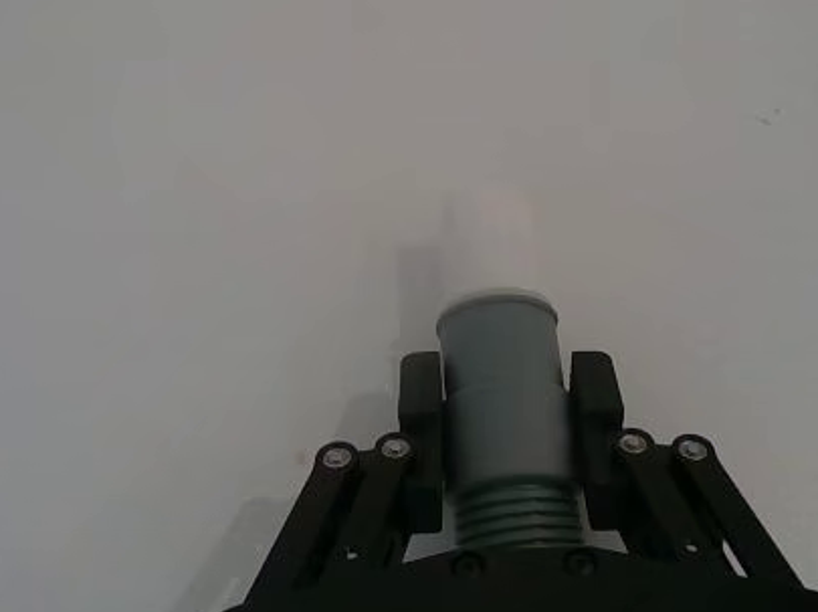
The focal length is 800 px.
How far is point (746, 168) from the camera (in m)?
0.202
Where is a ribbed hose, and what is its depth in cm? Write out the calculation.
Pixel: (501, 514)
Opposite edges: (456, 517), (577, 511)
Apparent span = √((577 - 456)² + (517 - 511)²) = 121 px
True span ≈ 2.1 cm
Depth = focal length × true span / apparent span = 800 × 2.1 / 121 = 13.9 cm
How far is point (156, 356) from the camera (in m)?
0.190
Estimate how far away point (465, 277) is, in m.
0.162
